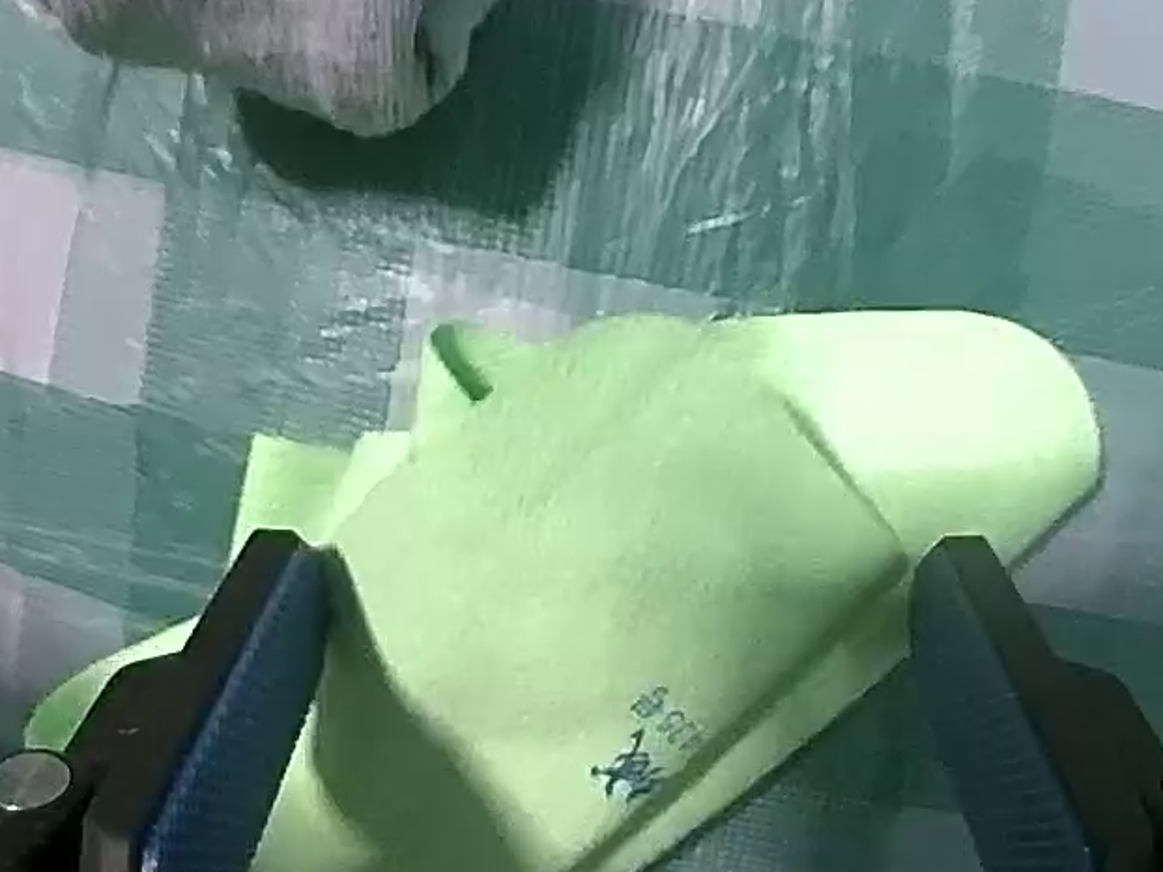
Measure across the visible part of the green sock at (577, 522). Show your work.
Physical size: about 6.4 cm
Edge pixels: (454, 323), (745, 794)
Size in pixels = sqrt((745 - 454)^2 + (794 - 323)^2) = 554 px
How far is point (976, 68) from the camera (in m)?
0.125
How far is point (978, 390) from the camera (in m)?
0.117
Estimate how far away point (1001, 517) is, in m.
0.117
